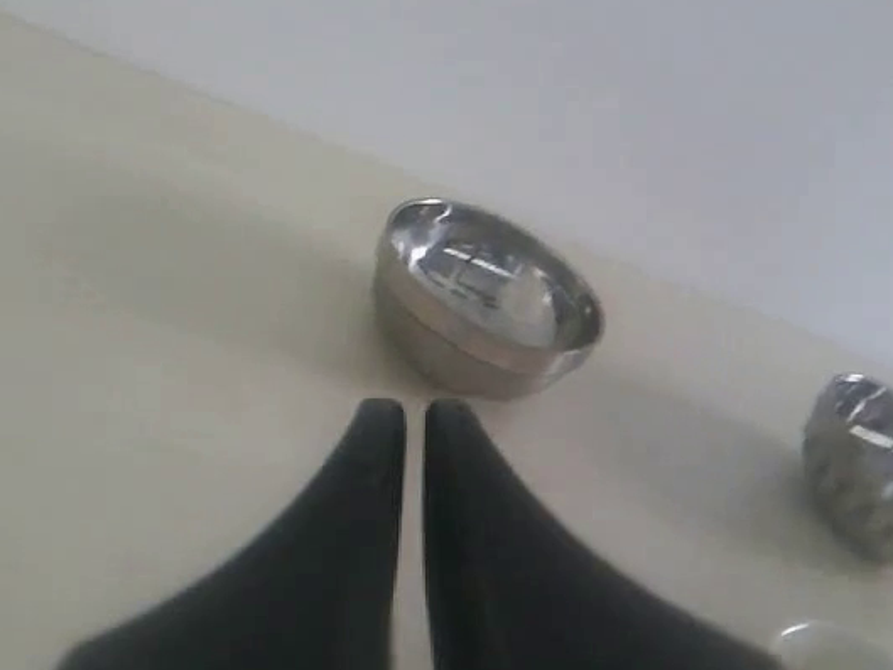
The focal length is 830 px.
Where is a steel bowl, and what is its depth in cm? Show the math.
Location: (519, 302)
Edges: (385, 226), (562, 375)
Apparent span = sqrt((562 - 385)^2 + (375 - 226)^2) = 231 px
Actual span ≈ 12.9 cm
Depth = focal length * actual span / apparent span = 830 * 12.9 / 231 = 46.4 cm
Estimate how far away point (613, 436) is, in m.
0.509
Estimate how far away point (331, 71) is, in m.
0.648
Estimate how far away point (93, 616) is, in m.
0.286
